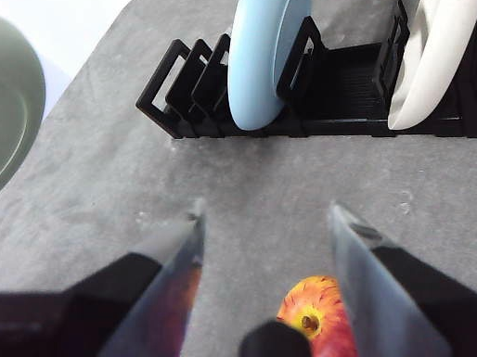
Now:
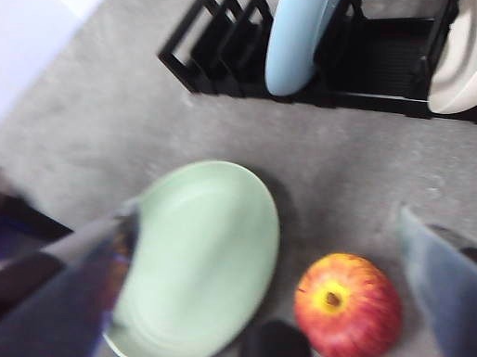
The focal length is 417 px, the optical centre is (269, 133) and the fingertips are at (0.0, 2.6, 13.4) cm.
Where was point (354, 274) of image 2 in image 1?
[326, 295]
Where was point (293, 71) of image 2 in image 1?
[258, 106]
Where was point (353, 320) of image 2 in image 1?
[328, 341]
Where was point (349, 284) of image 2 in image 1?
[322, 305]
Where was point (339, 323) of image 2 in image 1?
[316, 346]
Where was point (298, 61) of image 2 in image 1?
[260, 96]
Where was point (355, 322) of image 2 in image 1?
[331, 343]
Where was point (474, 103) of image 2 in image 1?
[420, 116]
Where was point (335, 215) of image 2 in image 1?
[315, 241]
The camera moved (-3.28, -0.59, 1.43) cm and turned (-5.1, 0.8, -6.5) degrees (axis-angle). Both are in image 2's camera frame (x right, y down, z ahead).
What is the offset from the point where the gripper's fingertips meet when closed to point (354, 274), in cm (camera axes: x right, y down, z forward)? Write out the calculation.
In image 1: (326, 295)
Lens distortion: small
Corrected for the turn = (326, 295) rotated by (5.1, -0.8, 6.5) degrees = (302, 258)
Parallax in x = 302 - 354 = -52 px
Pixels from centre = 302 - 269 = 33 px
Depth = (focal length * move right - pixels from centre * move ahead) / parallax = (417 * (-3.28) - 33 * 1.43) / (-52) = (-1367.76 - 47.19) / (-52) = -1414.95 / (-52) = 27.2 cm
Right of the camera = (x - centre x) * depth / focal length = (354 - 269) * 27.2 / 417 = 5.5 cm
Down from the camera = (y - centre y) * depth / focal length = (274 - 133) * 27.2 / 417 = 9.2 cm
From the fingertips = (right, down, depth) - fingertips = (5.5, 9.2, 27.2) - (0.0, 2.6, 13.4) = (5.5, 6.6, 13.8) cm
Between the fingers? no
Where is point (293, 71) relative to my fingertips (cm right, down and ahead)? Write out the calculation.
In image 1: (258, 106)
Lens distortion: small
Corrected for the turn = (258, 106) rotated by (5.1, -0.8, 6.5) degrees = (257, 67)
Parallax in x = 257 - 293 = -36 px
Pixels from centre = 257 - 269 = -12 px
Depth = (focal length * move right - pixels from centre * move ahead) / parallax = (417 * (-3.28) - (-12) * 1.43) / (-36) = (-1367.76 - (-17.16)) / (-36) = -1350.6 / (-36) = 37.5 cm
Right of the camera = (x - centre x) * depth / focal length = (293 - 269) * 37.5 / 417 = 2.2 cm
Down from the camera = (y - centre y) * depth / focal length = (71 - 133) * 37.5 / 417 = -5.6 cm
From the fingertips = (right, down, depth) - fingertips = (2.2, -5.6, 37.5) - (0.0, 2.6, 13.4) = (2.2, -8.2, 24.1) cm
Between the fingers? no
